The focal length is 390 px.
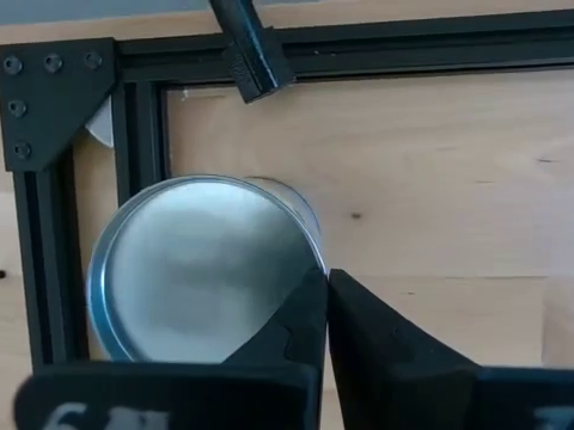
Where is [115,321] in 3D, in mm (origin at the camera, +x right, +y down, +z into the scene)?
(-53, 33, 119)

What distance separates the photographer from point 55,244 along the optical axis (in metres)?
0.199

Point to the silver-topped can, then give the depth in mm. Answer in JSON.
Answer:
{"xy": [305, 244], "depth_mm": 115}

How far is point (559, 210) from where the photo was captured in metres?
0.187

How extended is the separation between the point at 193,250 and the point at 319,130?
103mm

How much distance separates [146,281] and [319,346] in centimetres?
7.3

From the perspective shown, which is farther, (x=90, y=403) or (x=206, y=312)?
(x=206, y=312)

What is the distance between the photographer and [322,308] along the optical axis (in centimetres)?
7.9

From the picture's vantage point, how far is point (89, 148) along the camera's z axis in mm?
207

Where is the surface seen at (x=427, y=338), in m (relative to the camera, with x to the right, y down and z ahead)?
(0.024, 0.021, 0.067)

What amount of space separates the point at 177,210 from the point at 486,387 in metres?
0.098

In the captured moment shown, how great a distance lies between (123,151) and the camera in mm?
185

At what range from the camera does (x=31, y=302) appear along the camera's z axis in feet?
0.664

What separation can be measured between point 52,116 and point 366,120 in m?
0.151

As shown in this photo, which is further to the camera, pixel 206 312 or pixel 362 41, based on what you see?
pixel 362 41

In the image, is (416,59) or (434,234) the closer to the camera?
(416,59)

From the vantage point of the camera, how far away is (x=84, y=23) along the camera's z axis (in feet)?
0.638

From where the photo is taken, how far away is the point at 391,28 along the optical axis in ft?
0.553
